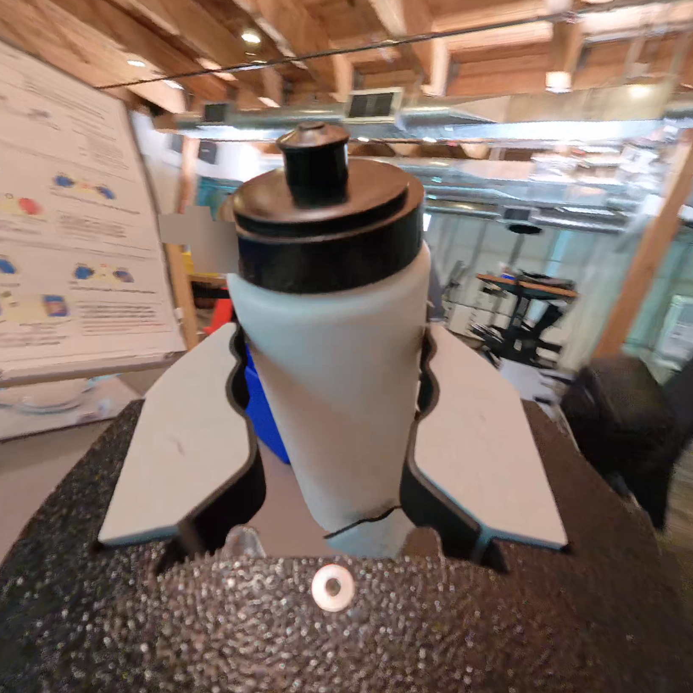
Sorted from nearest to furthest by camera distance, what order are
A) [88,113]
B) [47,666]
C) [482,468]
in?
[47,666]
[482,468]
[88,113]

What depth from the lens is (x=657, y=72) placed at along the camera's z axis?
10.346 feet

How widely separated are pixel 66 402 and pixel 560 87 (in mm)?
4559

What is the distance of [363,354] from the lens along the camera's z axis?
0.106 metres

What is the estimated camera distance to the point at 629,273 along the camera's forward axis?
3324 mm

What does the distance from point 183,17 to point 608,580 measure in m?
5.568

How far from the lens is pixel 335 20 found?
3695 millimetres

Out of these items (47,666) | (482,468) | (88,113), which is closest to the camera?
(47,666)

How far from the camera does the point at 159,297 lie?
1.737 feet

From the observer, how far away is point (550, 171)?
16.662 ft

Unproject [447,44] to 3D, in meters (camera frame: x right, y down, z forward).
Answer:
(1.032, -3.140, 3.688)

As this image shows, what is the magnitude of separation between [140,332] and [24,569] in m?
0.506

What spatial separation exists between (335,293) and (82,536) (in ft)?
0.243

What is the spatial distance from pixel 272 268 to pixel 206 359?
0.035m

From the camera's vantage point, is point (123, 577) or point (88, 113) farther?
point (88, 113)

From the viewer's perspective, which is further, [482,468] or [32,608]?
[482,468]

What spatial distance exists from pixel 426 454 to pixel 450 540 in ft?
0.055

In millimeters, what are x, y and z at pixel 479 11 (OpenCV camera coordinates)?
(1174, -3002, 3195)

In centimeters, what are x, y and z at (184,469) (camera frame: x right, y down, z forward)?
(-3.4, 2.6, 6.8)

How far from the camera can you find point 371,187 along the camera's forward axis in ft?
0.310

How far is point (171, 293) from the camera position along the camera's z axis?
1.803 feet

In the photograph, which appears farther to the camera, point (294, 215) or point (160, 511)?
point (294, 215)

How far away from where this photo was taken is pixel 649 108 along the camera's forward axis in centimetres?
281.6
